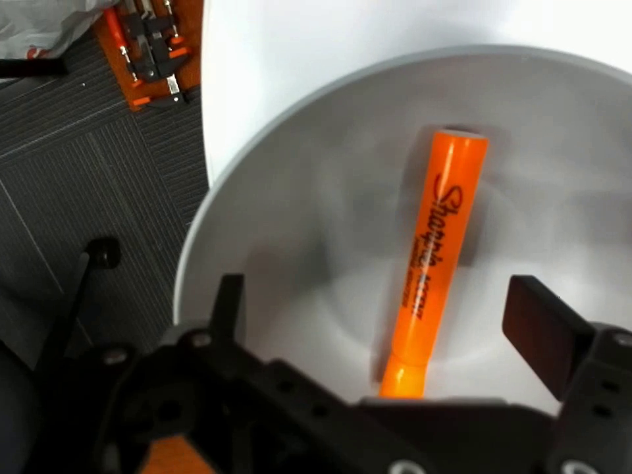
The z-distance from the camera to the orange marker at [437, 250] is 19.0 centimetres.
In this image, the depth of the bowl at [279, 191] is roughly 17.3 centimetres.
Pixel [303, 170] sits 17.6 centimetres from the camera.
The depth of pixel [328, 438] is 7.7 centimetres.
Of pixel [339, 211] and pixel [226, 283], the one farther from the camera is pixel [339, 211].
